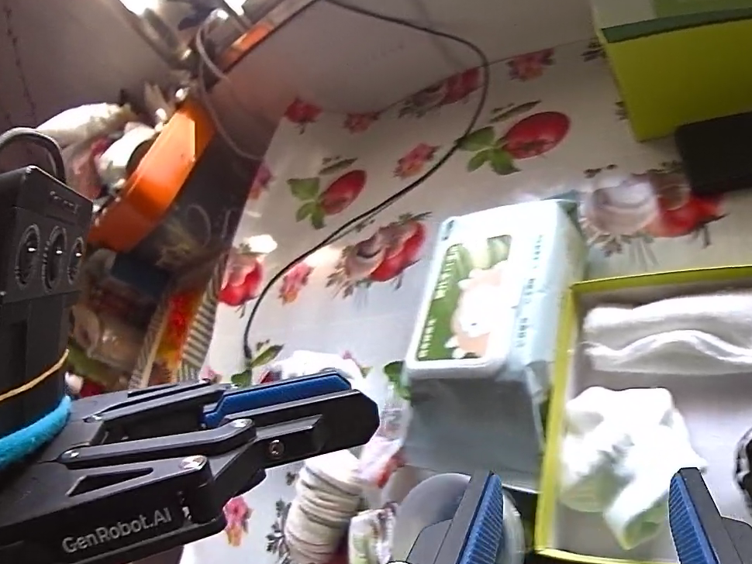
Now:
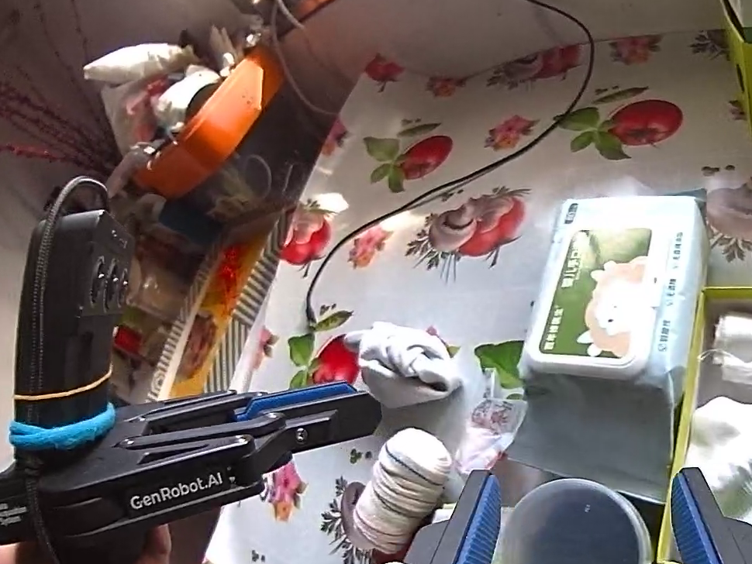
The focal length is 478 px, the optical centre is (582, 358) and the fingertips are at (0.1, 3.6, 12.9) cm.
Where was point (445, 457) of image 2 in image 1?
[357, 468]
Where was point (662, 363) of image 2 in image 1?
[520, 358]
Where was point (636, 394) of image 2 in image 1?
[500, 390]
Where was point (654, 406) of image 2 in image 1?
[518, 399]
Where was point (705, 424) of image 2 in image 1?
[576, 413]
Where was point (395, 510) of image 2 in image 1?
[318, 521]
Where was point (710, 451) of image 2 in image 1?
[581, 439]
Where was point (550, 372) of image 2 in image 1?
[424, 377]
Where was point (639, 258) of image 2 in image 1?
[500, 263]
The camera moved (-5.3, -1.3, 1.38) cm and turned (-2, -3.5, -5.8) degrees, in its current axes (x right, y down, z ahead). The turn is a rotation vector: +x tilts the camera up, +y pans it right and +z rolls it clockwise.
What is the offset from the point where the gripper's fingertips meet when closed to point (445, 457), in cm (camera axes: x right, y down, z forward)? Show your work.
Match in image 1: (357, 468)
Lens distortion: too large to triangulate
Depth by eye ≈ 27.9 cm
Right of the camera ≈ -8.4 cm
Down from the camera ≈ 6.0 cm
From the fingertips = (right, down, depth) − fingertips = (-8.4, 6.0, 27.9) − (0.1, 3.6, 12.9) = (-8.5, 2.4, 15.0) cm
Would closing now pinch that exact spot? no
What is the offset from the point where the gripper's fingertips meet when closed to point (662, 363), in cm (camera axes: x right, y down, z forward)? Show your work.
Match in image 1: (520, 358)
Lens distortion: small
Corrected for the turn = (520, 358) rotated by (2, 3.5, 5.8) degrees = (551, 337)
Disparity in x = 551 − 662 = -111 px
Pixels from centre = 551 − 582 = -31 px
Depth = (focal length × move right − pixels from centre × move ahead) ÷ disparity = (478 × (-5.3) − (-31) × 1.38) ÷ (-111) = (-2533.4 − (-42.78)) ÷ (-111) = -2490.62 ÷ (-111) = 22.4 cm
Right of the camera = (x − centre x) × depth ÷ focal length = (662 − 582) × 22.4 ÷ 478 = 3.7 cm
Down from the camera = (y − centre y) × depth ÷ focal length = (363 − 358) × 22.4 ÷ 478 = 0.2 cm
From the fingertips = (right, down, depth) − fingertips = (3.7, 0.2, 22.4) − (0.1, 3.6, 12.9) = (3.6, -3.4, 9.5) cm
Would closing now pinch that exact spot? no
